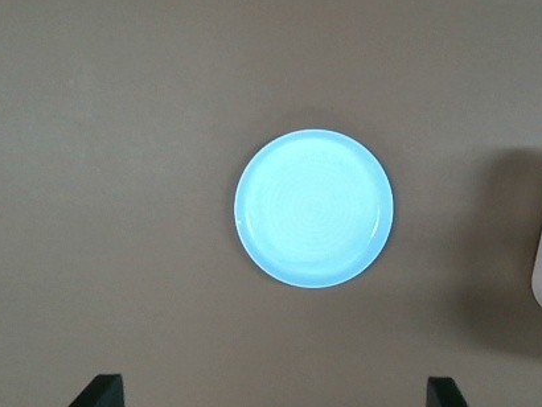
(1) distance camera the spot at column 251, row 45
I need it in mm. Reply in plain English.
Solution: I'd estimate 611 millimeters.
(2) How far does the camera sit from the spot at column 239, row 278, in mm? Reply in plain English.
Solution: It's 622 millimeters away.
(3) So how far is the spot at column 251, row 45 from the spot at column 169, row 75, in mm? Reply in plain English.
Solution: It comes to 103 millimeters.
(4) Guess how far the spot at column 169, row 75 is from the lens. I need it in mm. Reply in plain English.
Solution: About 613 millimeters from the camera.
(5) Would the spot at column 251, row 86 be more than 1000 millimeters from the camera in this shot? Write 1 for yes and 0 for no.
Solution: 0
